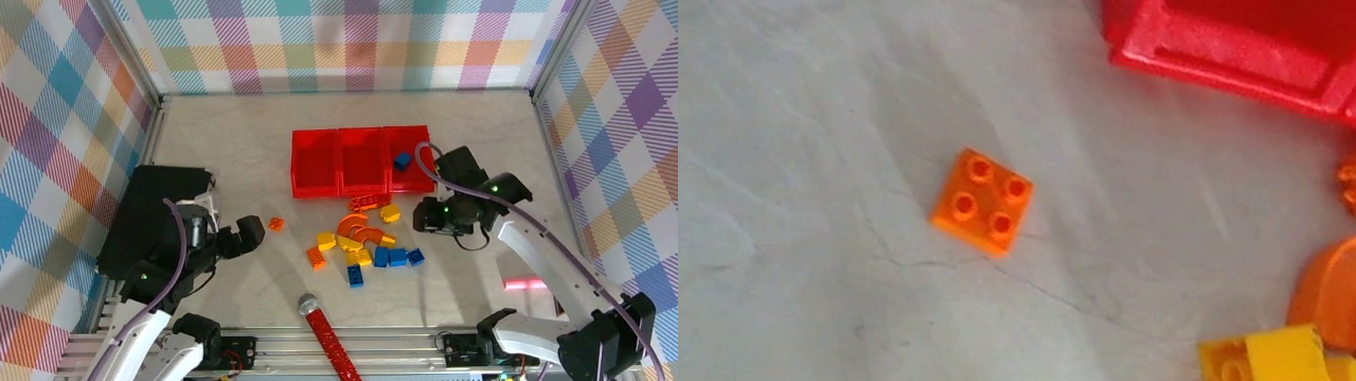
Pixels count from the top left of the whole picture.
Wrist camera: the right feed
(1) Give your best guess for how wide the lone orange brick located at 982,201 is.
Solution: 32 mm
